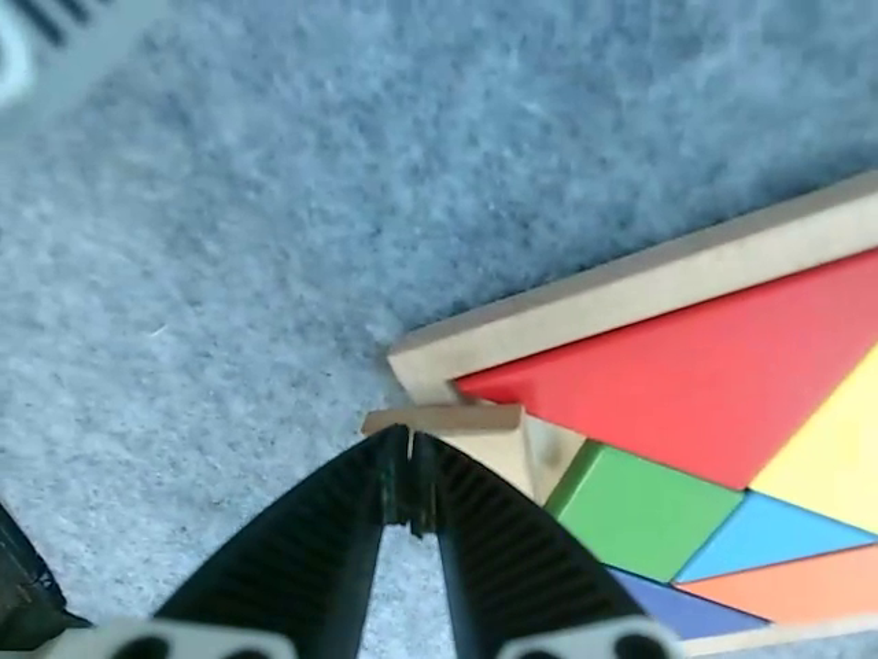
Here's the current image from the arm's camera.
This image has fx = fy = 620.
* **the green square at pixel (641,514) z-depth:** 144 mm
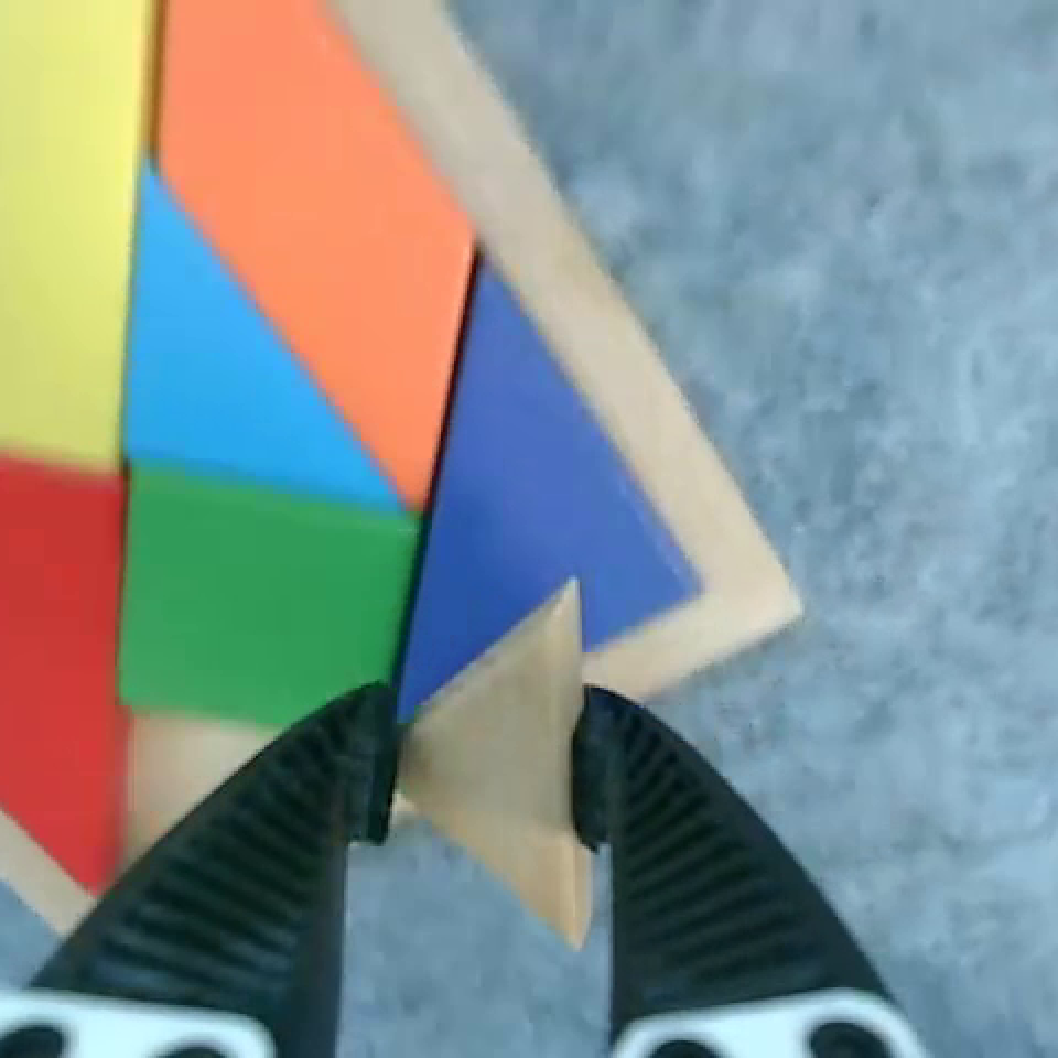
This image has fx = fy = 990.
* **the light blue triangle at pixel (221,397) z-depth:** 116 mm
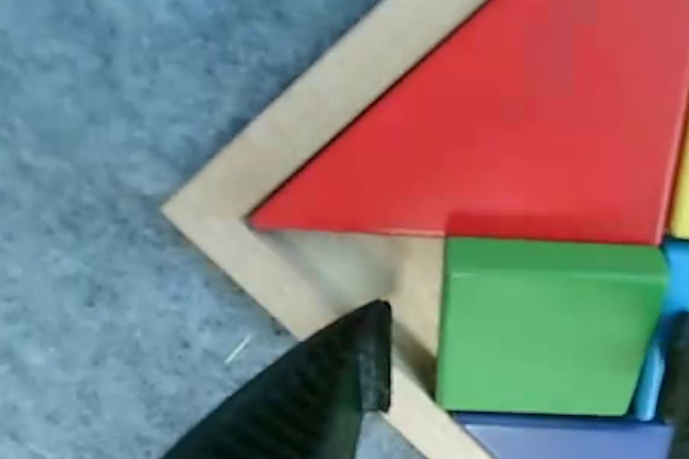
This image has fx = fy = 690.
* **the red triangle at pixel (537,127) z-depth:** 105 mm
